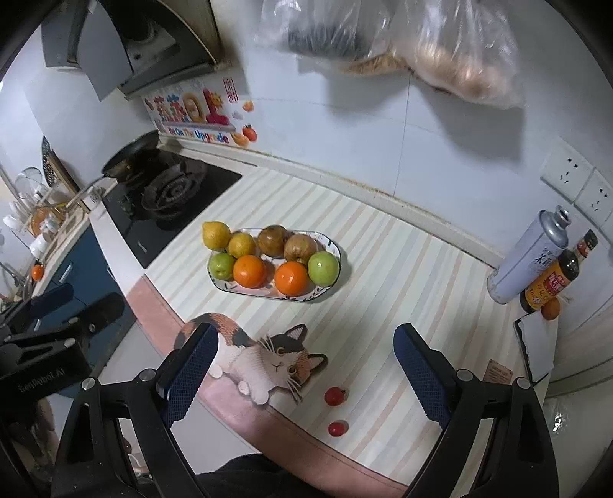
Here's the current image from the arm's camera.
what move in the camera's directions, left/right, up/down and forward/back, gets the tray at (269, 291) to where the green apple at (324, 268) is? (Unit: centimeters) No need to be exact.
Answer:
Right 10 centimetres; up 5 centimetres; back 5 centimetres.
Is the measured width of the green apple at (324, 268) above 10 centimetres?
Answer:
No.
